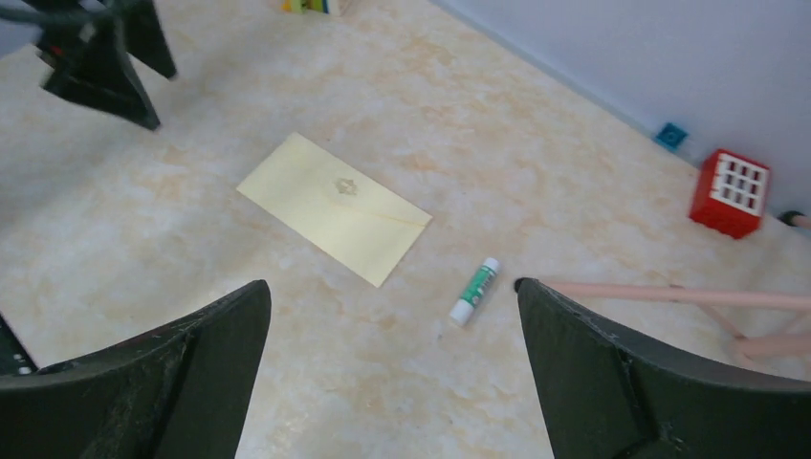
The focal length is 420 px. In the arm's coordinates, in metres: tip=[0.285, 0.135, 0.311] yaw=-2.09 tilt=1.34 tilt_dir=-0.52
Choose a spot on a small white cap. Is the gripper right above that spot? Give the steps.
Small white cap: pixel (463, 310)
Spot straight below the gripper: (390, 387)
Offset right in the picture: about 0.076 m
Offset up in the picture: about 0.077 m
Picture right, in the arm's axes = (cos(yaw), sin(yaw)) = (cos(-2.09), sin(-2.09)) = (-0.496, -0.868)
Picture up, in the arm's axes = (-sin(yaw), cos(yaw)) = (0.868, -0.496)
Move = offset right * picture right + offset up * picture up = 0.076 * (-0.496, -0.868) + 0.077 * (0.868, -0.496) = (0.029, -0.104) m
New position = tip + move = (0.285, 0.135) + (0.029, -0.104) = (0.314, 0.031) m
Length of the move = sqrt(0.029^2 + (-0.104)^2) = 0.108 m
Lined up (within 0.02 m)? 0.108 >= 0.02, so no
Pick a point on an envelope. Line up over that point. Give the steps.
Envelope: pixel (350, 215)
Spot straight below the gripper: (390, 387)
Offset right in the picture: about -0.052 m
Offset up in the picture: about 0.195 m
Picture right, in the arm's axes = (cos(yaw), sin(yaw)) = (cos(-2.09), sin(-2.09)) = (-0.496, -0.868)
Picture up, in the arm's axes = (-sin(yaw), cos(yaw)) = (0.868, -0.496)
Move = offset right * picture right + offset up * picture up = -0.052 * (-0.496, -0.868) + 0.195 * (0.868, -0.496) = (0.195, -0.052) m
New position = tip + move = (0.285, 0.135) + (0.195, -0.052) = (0.480, 0.083) m
Length of the move = sqrt(0.195^2 + (-0.052)^2) = 0.202 m
Already lined up (within 0.02 m)? 0.202 >= 0.02, so no
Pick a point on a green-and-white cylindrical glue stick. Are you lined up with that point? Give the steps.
Green-and-white cylindrical glue stick: pixel (482, 279)
Spot straight below the gripper: (390, 387)
Offset right in the picture: about 0.098 m
Offset up in the picture: about 0.109 m
Picture right, in the arm's axes = (cos(yaw), sin(yaw)) = (cos(-2.09), sin(-2.09)) = (-0.496, -0.868)
Picture up, in the arm's axes = (-sin(yaw), cos(yaw)) = (0.868, -0.496)
Move = offset right * picture right + offset up * picture up = 0.098 * (-0.496, -0.868) + 0.109 * (0.868, -0.496) = (0.046, -0.139) m
New position = tip + move = (0.285, 0.135) + (0.046, -0.139) = (0.331, -0.004) m
Length of the move = sqrt(0.046^2 + (-0.139)^2) = 0.146 m
Lined up (within 0.02 m)? 0.146 >= 0.02, so no
